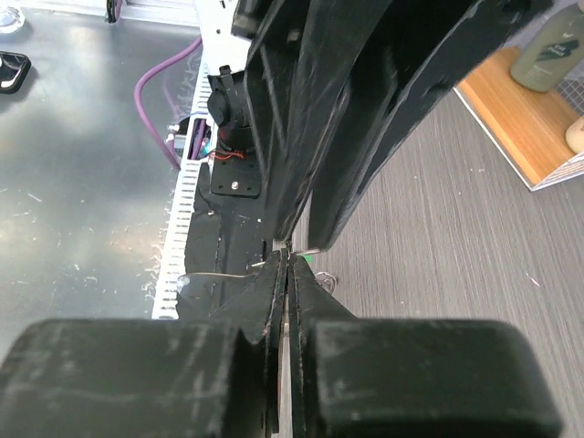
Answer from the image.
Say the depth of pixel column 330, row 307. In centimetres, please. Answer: roughly 8.8 cm
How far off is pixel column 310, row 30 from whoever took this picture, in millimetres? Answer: roughly 104 mm
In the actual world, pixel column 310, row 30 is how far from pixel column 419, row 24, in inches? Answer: roughly 1.6 in
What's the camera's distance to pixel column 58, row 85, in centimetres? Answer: roughly 55.6 cm
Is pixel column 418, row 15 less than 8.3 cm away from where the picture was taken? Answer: nope
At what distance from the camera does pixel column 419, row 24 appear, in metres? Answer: roughly 0.118 m
